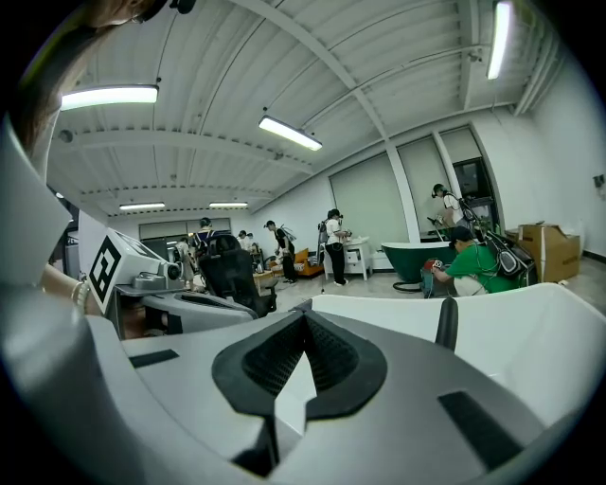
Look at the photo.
the point at (290, 172) camera distance ... 3.71 metres
distance from the point at (197, 151) to the point at (290, 172) ... 2.35 metres
the point at (412, 250) depth estimate ... 1.89 metres
sensor-to-point at (334, 119) distance ... 1.99 metres
the point at (197, 151) distance from lens ... 1.92 metres
